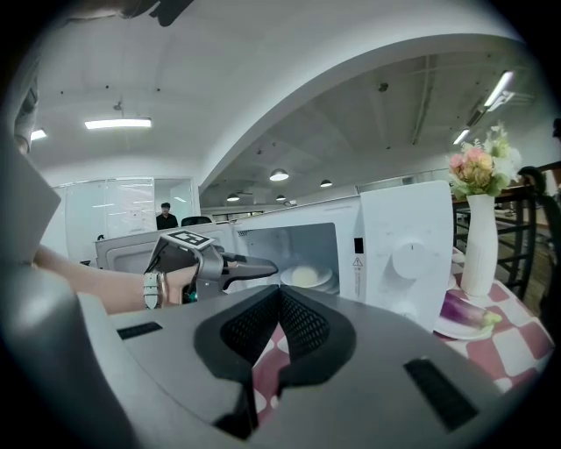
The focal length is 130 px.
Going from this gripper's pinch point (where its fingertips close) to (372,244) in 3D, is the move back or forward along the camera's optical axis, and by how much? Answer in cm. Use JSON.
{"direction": "forward", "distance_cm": 2.1}

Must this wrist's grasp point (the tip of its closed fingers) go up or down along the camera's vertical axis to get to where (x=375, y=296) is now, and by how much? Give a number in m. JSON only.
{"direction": "down", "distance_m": 0.036}

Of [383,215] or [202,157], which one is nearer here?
[383,215]

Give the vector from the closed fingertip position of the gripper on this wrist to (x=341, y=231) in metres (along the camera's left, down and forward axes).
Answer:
(-0.091, -0.040, 0.073)

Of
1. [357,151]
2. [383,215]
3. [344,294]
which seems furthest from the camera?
[357,151]

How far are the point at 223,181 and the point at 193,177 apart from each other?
198.4 cm

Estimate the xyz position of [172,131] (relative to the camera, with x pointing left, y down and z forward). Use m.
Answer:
(2.661, -2.170, 2.235)

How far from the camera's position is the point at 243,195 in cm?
554.6

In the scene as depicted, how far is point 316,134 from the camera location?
3.051 m

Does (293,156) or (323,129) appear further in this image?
(293,156)

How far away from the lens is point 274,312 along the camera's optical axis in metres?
0.094

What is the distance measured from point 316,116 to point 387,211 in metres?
3.328

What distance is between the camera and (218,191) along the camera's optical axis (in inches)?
193.11

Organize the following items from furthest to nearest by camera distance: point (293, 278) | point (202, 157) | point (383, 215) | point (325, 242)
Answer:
1. point (202, 157)
2. point (325, 242)
3. point (293, 278)
4. point (383, 215)

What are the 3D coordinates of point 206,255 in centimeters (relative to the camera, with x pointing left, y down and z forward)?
(9.5, 4.1, 14.8)

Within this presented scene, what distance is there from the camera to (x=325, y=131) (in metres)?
2.943

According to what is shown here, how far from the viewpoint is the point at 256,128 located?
1413 mm

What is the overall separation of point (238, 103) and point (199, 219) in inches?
69.98

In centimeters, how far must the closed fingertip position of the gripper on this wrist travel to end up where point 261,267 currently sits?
8.5

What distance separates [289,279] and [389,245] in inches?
11.59

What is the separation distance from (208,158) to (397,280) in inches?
127.35

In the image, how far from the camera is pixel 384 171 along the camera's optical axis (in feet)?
12.788

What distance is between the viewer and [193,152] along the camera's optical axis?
9.155 ft

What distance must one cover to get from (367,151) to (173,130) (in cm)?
575.1

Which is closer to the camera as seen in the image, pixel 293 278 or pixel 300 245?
pixel 293 278

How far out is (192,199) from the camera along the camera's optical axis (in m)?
2.877

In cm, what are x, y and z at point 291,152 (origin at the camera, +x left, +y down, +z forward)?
(-25.6, -212.6, 372.0)
